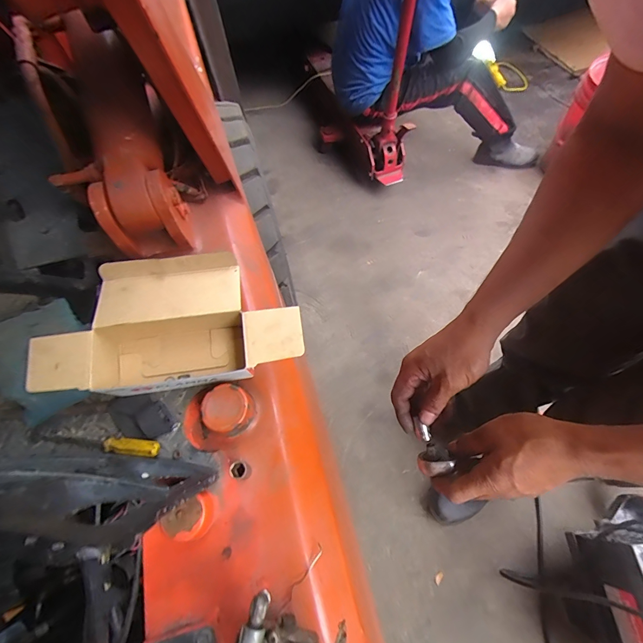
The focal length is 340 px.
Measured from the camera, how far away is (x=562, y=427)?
0.31 meters

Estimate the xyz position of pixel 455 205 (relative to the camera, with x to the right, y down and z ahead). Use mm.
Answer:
(571, -491, 1433)

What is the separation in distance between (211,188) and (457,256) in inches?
41.12

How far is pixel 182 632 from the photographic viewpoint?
338mm

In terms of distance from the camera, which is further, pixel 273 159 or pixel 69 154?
pixel 273 159

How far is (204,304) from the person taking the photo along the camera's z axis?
1.351 feet

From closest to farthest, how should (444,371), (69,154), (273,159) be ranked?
(444,371) < (69,154) < (273,159)

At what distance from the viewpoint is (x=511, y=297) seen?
13.77 inches

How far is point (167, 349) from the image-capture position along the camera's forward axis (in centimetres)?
44.9

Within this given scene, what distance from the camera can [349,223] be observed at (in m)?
1.42

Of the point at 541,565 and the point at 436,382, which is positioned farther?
the point at 541,565

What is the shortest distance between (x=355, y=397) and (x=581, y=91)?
142.0 cm

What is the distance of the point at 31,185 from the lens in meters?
0.52

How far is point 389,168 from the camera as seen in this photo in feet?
4.59

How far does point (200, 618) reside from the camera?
345mm

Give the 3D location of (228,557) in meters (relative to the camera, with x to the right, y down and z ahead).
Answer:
(-0.102, 0.259, 0.370)

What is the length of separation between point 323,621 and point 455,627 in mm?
735

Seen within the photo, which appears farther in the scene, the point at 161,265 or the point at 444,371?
the point at 161,265

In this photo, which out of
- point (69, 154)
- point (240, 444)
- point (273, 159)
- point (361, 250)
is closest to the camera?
point (240, 444)

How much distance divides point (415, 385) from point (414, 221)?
1.17m

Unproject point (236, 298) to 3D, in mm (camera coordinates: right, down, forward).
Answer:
(-106, -29, 421)

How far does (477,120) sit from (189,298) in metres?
1.49

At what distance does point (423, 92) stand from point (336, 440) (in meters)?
1.28
